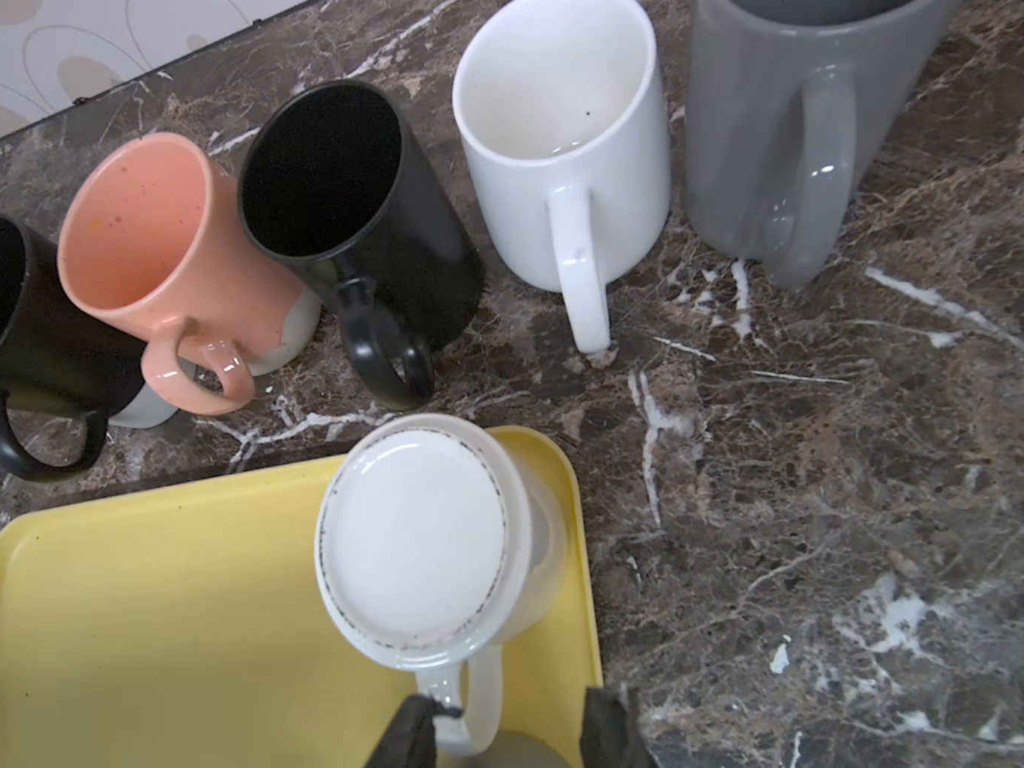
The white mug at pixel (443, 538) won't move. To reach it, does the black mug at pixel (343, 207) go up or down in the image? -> down
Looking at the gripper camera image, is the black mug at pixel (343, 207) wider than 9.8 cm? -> Nope
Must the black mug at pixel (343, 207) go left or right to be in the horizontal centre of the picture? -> right
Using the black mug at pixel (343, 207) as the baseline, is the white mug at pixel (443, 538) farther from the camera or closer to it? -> closer
